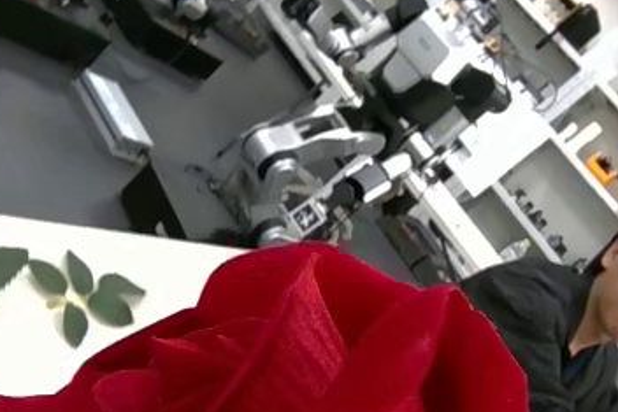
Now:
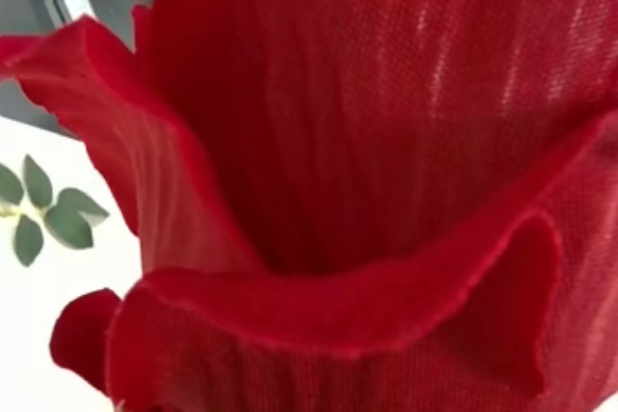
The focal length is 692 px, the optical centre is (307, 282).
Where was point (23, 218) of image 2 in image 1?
[69, 306]
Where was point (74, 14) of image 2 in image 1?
[111, 109]
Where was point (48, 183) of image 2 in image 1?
[88, 272]
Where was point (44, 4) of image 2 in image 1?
[83, 103]
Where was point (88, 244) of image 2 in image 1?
[129, 321]
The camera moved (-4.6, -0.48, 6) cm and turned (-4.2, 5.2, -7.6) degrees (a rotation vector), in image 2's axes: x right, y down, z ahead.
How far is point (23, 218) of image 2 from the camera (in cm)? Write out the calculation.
Match in image 1: (69, 306)
Lens distortion: small
With the camera's turn undone = (69, 306) rotated by (4.2, -5.2, 7.6) degrees = (-2, 218)
Disparity in x = -2 − 23 = -25 px
Pixels from centre = -2 − 307 = -309 px
Depth = (focal length × move right − pixels from centre × move ahead) / disparity = (692 × (-4.6) − (-309) × 6) / (-25) = (-3183.2 − (-1854)) / (-25) = -1329.2 / (-25) = 53.2 cm
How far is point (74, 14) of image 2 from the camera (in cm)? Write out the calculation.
Match in image 1: (111, 109)
Lens distortion: small
With the camera's turn undone = (111, 109) rotated by (4.2, -5.2, 7.6) degrees = (66, 18)
Disparity in x = 66 − 74 = -8 px, too small to triangulate
Depth by eye ≈ 251.2 cm
